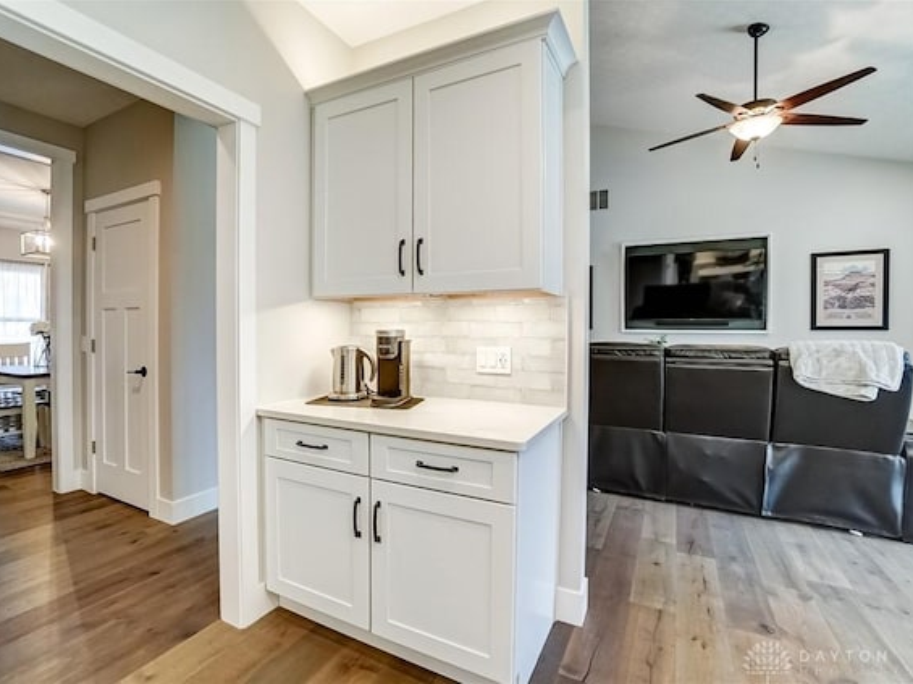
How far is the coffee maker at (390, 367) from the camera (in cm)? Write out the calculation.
Endpoints: (392, 329), (392, 404)
Actual size ≈ 33.8 cm
Size in the image = 404 - 329 = 75 px
Focal length ≈ 490 px
Distance from the camera = focal length * actual size / size in the image = 490 * 33.8 / 75 = 220.8 cm
